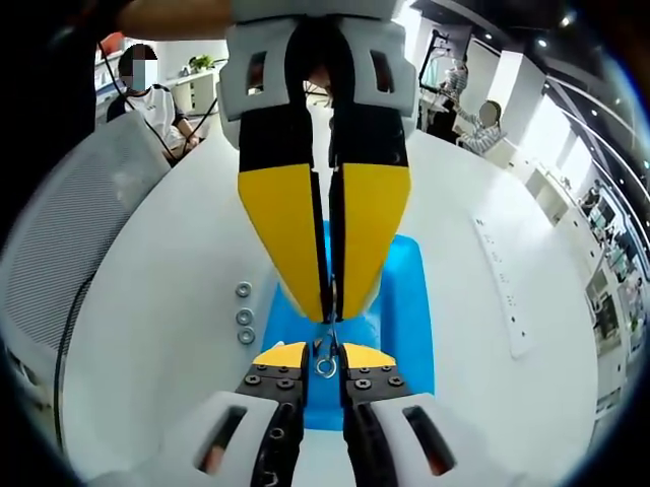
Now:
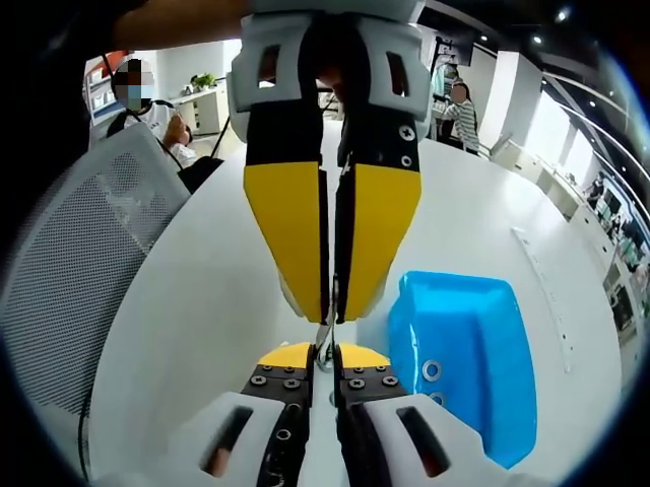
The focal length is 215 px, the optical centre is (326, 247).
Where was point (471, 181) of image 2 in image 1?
[433, 165]
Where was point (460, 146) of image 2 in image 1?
[453, 140]
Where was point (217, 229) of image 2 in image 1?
[188, 198]
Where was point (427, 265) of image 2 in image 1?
hidden
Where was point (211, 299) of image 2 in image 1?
[175, 246]
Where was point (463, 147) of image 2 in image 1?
[456, 141]
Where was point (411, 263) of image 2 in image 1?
hidden
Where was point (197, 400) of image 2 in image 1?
[153, 316]
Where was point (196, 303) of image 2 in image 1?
[165, 249]
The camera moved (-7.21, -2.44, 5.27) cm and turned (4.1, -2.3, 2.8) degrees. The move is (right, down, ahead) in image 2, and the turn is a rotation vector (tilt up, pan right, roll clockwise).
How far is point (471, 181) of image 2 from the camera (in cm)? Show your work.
Same point in image 1: (433, 165)
Lens distortion: too large to triangulate
Depth by eye ≈ 41.5 cm
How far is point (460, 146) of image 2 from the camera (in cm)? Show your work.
Same point in image 1: (453, 140)
Lens distortion: too large to triangulate
Depth by eye ≈ 164.0 cm
